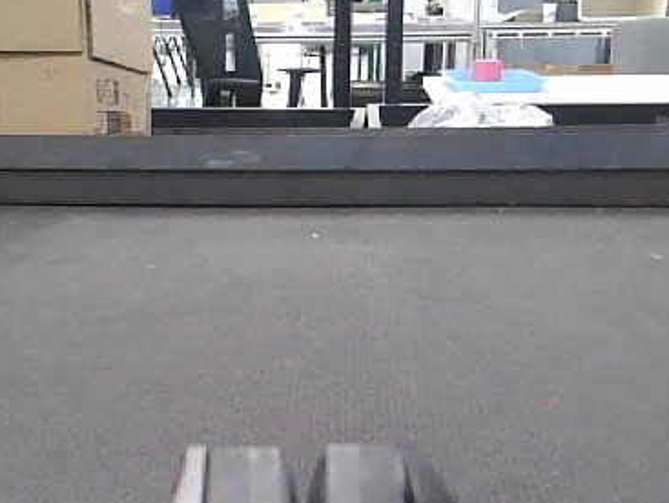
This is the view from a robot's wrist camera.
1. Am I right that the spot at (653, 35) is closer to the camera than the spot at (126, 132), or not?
Nope.
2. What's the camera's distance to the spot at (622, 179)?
Roughly 922 mm.
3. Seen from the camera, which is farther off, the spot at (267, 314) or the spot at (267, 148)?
It's the spot at (267, 148).
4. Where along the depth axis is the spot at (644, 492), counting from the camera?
Around 423 mm.
